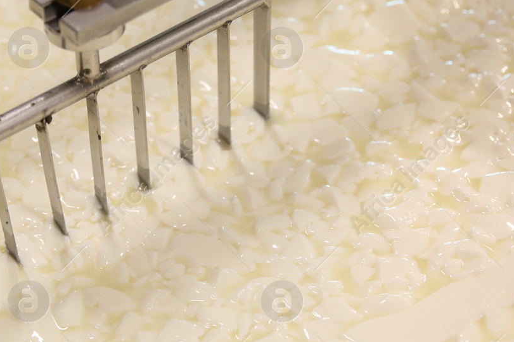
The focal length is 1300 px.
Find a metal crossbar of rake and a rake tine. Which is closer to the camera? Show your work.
Metal crossbar of rake: at (90, 95), depth: about 68.3 cm
Rake tine: at (223, 80), depth: about 75.2 cm
Depths: 68.3 < 75.2
Closer: metal crossbar of rake
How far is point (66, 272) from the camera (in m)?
0.712
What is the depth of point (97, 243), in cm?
72.4
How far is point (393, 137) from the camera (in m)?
0.770
